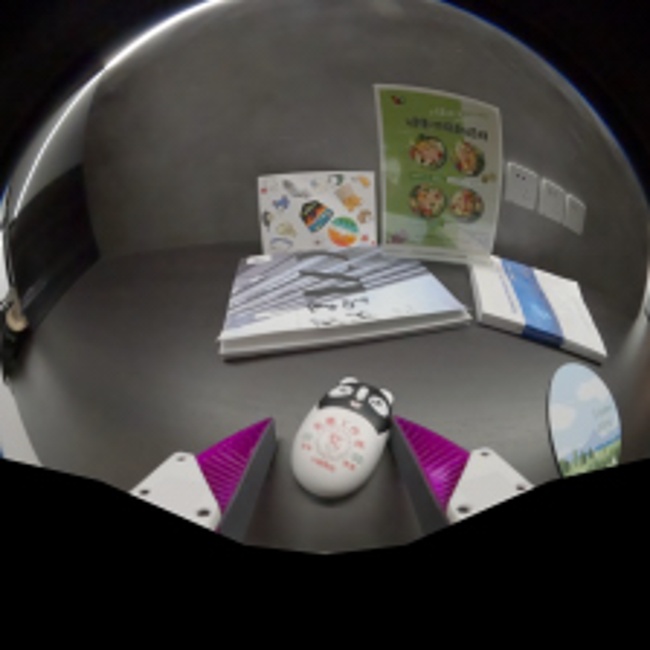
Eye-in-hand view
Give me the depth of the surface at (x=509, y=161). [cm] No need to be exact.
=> The surface at (x=509, y=161) has a depth from the camera of 31 cm.
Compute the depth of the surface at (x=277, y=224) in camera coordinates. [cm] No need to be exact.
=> The estimated depth of the surface at (x=277, y=224) from the camera is 43 cm.
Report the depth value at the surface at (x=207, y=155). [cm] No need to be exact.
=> The distance from the camera to the surface at (x=207, y=155) is 40 cm.
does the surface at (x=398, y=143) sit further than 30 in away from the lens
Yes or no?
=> no
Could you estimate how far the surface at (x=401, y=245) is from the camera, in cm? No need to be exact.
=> The estimated depth of the surface at (x=401, y=245) from the camera is 41 cm.
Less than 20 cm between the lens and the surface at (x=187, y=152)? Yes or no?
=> no
